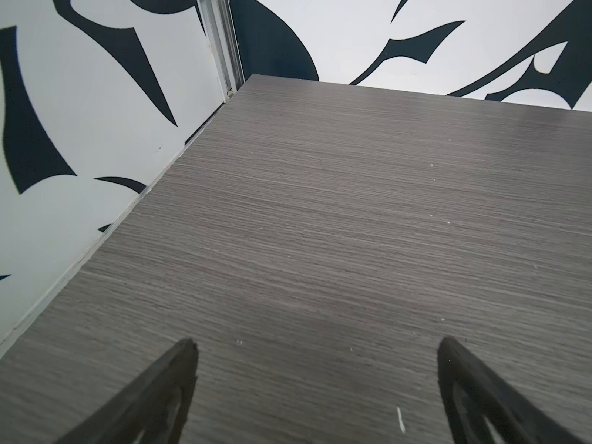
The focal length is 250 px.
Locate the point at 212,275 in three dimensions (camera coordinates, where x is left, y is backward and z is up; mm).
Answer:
(63, -195, -38)

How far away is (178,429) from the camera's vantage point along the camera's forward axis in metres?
0.088

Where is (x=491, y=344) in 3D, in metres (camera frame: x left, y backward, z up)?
(-0.124, -0.151, -0.072)

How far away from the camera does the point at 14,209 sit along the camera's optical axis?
213 mm

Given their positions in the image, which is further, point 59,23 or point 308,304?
point 59,23

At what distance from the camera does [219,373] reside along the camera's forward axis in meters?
0.152

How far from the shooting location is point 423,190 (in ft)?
0.793

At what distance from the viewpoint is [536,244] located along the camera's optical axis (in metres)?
0.195

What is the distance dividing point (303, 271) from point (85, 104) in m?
0.258

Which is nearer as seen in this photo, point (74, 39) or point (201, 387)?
point (201, 387)

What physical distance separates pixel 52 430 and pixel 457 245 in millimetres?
285

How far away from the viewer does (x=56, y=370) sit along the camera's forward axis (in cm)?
16.2

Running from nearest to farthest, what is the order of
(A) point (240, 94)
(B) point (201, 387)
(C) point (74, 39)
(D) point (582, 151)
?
(B) point (201, 387) < (C) point (74, 39) < (D) point (582, 151) < (A) point (240, 94)

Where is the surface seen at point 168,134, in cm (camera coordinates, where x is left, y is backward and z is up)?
(17.3, -34.7, 11.3)

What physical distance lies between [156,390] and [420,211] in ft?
0.730

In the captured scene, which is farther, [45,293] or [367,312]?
[45,293]

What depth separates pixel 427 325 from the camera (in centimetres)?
16.1

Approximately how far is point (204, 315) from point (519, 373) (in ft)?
0.653

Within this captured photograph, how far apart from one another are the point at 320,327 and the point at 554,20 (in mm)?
461

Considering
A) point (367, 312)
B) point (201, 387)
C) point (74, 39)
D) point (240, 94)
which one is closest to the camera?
point (201, 387)

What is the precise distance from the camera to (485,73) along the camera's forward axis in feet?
1.161

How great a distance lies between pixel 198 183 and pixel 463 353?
0.843ft

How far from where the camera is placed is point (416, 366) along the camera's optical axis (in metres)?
0.147
